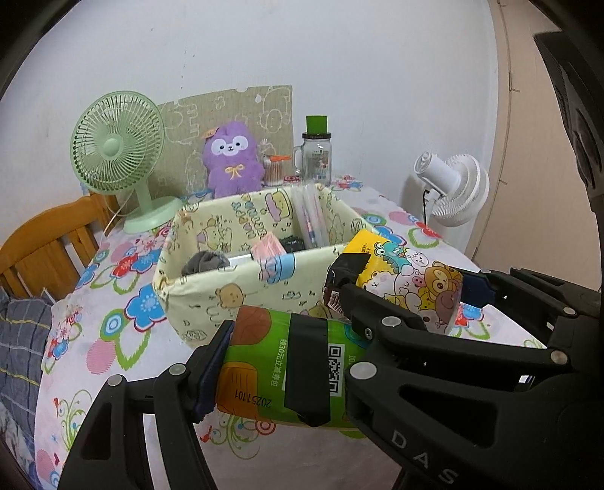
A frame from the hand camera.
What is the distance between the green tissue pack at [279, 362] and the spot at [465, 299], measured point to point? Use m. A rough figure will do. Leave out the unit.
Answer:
0.11
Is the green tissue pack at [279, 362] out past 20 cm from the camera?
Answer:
no
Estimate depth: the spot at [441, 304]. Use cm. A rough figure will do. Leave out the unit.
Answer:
10
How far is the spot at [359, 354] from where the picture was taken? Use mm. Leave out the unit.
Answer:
91
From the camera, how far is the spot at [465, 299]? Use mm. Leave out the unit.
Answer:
110
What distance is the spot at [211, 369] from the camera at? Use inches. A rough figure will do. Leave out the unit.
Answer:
3
